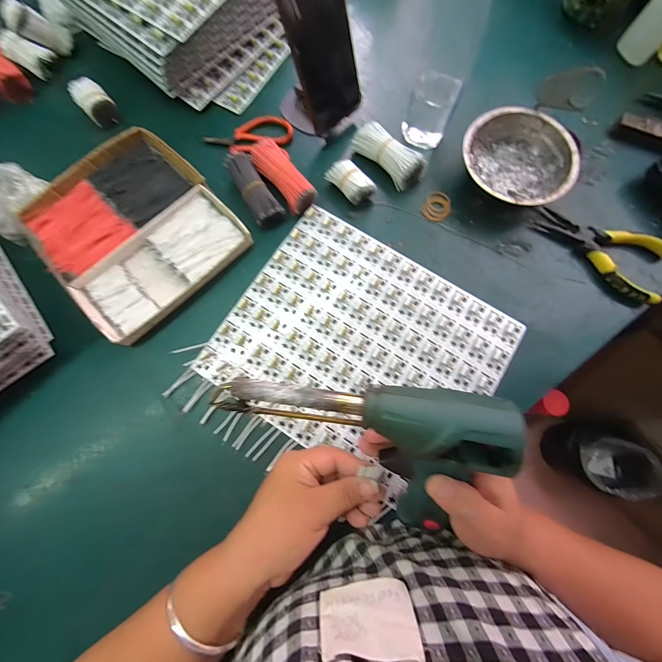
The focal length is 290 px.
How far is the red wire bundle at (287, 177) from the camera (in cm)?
34.6
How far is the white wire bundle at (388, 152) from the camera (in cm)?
35.5
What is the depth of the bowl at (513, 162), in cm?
34.5
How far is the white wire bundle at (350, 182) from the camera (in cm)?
34.9
